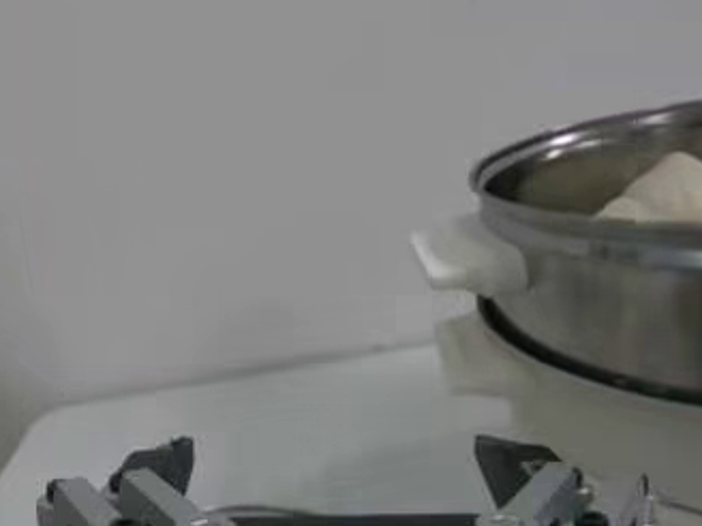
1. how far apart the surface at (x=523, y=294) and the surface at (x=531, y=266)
About 1.6 centimetres.
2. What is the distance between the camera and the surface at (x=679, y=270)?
About 26.8 centimetres.
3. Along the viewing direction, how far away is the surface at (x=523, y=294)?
About 33.2 centimetres.
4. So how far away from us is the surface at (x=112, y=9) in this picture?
About 60.8 centimetres.
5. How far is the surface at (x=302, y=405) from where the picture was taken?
About 62.6 centimetres.
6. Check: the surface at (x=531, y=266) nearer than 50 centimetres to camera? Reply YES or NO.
YES.
